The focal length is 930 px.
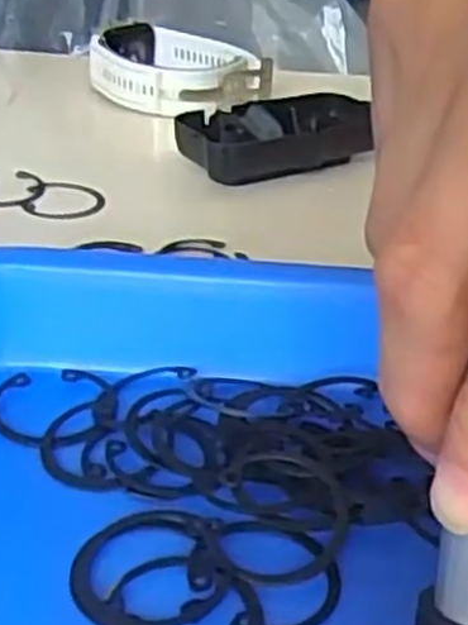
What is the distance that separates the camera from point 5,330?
11.60 inches

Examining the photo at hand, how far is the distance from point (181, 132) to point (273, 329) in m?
0.179

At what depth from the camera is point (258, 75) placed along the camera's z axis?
1.846 ft

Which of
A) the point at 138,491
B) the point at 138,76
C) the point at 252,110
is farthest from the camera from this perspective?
the point at 138,76

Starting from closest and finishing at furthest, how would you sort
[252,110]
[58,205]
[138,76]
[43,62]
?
[58,205]
[252,110]
[138,76]
[43,62]

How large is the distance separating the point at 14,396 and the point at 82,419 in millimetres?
25

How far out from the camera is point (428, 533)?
0.754 feet

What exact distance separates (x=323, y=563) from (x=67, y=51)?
513mm

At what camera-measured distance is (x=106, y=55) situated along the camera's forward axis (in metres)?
0.536

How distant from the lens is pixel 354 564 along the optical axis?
0.741 feet

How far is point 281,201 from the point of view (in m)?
0.440

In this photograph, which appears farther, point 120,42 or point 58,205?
point 120,42

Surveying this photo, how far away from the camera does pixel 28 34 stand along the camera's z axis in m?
0.659

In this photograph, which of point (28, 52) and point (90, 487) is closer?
point (90, 487)

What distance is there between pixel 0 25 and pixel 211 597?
54.0 centimetres

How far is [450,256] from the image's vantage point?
0.152 metres

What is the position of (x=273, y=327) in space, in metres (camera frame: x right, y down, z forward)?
(0.013, 0.005, 0.297)

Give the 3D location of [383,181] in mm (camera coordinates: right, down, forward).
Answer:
(28, -25, 174)

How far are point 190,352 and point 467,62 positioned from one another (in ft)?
0.541

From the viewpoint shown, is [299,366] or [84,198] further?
[84,198]

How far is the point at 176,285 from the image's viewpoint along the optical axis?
0.296 m

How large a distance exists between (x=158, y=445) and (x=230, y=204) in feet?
0.619

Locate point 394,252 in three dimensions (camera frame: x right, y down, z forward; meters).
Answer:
(0.027, -0.010, 0.158)
